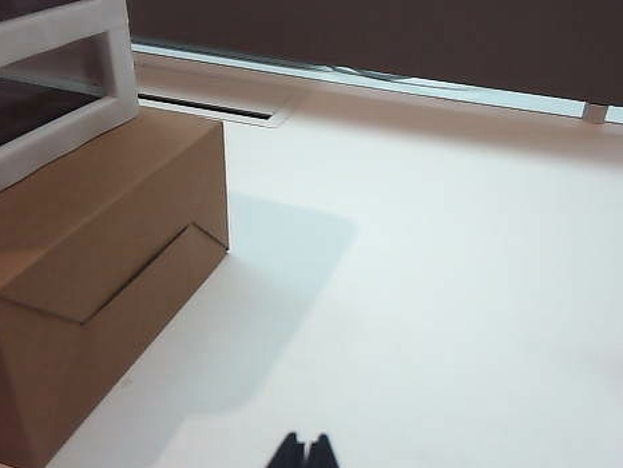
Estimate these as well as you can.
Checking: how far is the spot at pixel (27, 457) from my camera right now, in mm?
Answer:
~255 mm
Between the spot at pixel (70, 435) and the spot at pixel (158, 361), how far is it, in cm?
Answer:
~5.3 cm
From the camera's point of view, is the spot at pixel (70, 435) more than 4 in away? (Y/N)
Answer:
Y
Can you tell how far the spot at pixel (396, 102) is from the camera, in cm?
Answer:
~63.0 cm
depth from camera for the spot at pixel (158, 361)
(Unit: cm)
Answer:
~31.2 cm
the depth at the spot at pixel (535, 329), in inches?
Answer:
~13.4 in
